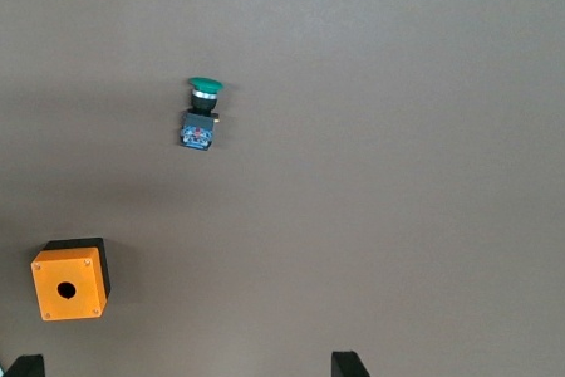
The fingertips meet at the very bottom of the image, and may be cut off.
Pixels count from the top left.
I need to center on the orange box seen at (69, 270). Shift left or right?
Left.
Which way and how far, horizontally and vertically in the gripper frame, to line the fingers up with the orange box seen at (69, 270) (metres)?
0.161 metres to the left, 0.087 metres down.
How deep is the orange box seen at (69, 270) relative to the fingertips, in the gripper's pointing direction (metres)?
0.393 metres.
